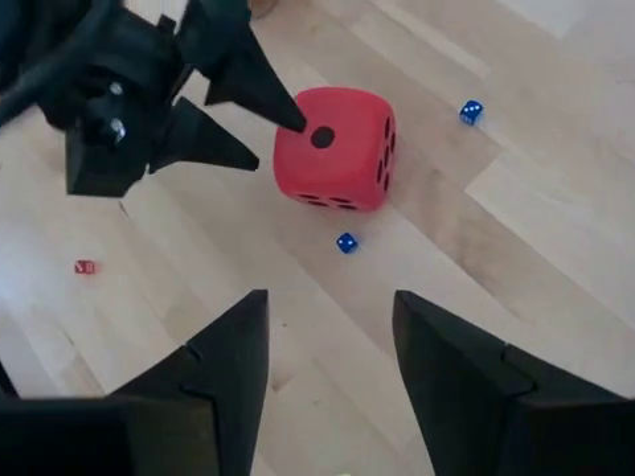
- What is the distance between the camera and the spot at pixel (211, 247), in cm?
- 41.3 cm
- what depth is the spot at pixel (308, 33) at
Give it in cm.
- 41.8 cm
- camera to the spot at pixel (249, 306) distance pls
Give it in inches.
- 3.7 in
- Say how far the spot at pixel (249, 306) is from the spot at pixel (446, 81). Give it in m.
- 0.342 m
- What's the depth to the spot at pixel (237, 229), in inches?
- 16.1 in
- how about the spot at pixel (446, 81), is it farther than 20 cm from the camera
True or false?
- True
